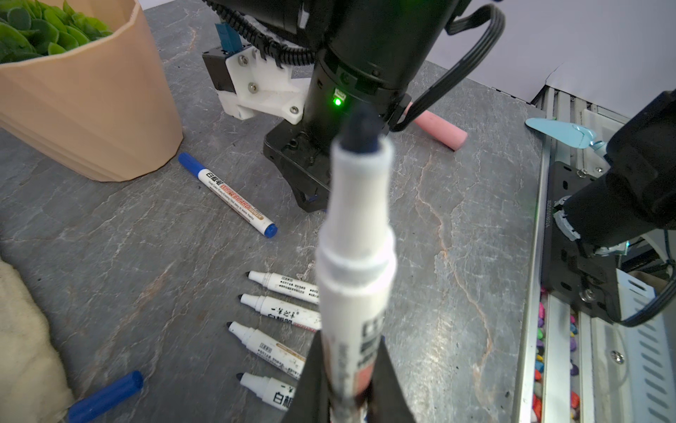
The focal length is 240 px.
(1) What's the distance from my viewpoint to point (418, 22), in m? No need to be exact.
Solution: 0.10 metres
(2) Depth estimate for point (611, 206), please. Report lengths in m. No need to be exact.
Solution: 0.23 metres
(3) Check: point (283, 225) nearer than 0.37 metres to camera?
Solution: yes
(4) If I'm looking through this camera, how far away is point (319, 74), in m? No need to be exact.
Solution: 0.13 metres
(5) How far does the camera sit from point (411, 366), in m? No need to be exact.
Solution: 0.19 metres
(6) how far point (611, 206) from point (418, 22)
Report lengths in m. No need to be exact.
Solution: 0.28 metres
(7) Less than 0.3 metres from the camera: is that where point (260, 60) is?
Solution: yes
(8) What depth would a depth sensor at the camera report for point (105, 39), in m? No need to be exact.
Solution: 0.16 metres
